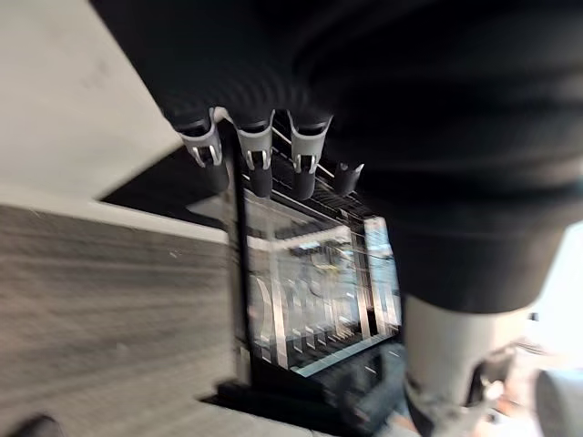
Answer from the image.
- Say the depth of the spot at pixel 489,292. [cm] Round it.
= 13
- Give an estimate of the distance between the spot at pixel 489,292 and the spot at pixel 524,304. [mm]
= 18
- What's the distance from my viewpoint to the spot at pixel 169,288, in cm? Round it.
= 73
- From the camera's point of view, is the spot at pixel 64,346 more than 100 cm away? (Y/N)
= N
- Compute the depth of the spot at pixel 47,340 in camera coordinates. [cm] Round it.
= 52
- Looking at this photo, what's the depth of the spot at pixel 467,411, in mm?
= 182
